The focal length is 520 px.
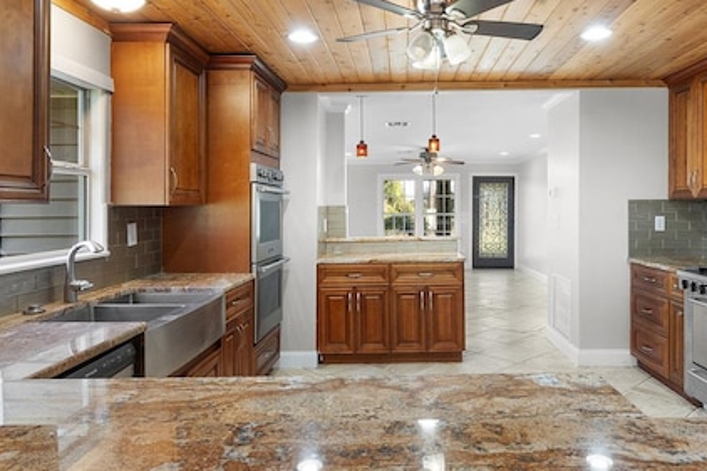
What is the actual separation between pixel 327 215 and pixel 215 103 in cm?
167

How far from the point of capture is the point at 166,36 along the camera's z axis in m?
3.02

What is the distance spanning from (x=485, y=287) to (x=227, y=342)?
6.10m

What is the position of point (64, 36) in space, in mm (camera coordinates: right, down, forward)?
(-1401, -979, 2634)

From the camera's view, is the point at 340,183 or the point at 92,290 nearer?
the point at 92,290

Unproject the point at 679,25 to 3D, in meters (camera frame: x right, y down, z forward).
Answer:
(1.93, -1.24, 2.86)

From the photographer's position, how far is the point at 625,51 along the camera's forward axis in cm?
333

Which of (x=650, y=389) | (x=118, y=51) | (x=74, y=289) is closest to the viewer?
(x=74, y=289)

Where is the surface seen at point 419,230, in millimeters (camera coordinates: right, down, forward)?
(1441, -117, 10931)

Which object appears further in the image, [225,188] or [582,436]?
[225,188]

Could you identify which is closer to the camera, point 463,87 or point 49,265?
point 49,265

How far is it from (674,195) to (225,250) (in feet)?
11.6

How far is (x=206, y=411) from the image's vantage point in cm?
110

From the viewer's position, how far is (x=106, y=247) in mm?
3075

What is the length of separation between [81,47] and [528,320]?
506 cm

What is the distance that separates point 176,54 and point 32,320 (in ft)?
5.65

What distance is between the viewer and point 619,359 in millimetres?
4141

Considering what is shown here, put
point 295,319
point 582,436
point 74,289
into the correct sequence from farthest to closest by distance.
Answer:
point 295,319
point 74,289
point 582,436

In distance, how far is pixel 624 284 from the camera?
4138mm

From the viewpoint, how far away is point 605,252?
416 cm

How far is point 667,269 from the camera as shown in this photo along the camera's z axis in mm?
3498

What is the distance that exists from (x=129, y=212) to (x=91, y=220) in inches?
11.6

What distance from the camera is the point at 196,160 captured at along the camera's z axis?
3.50 m
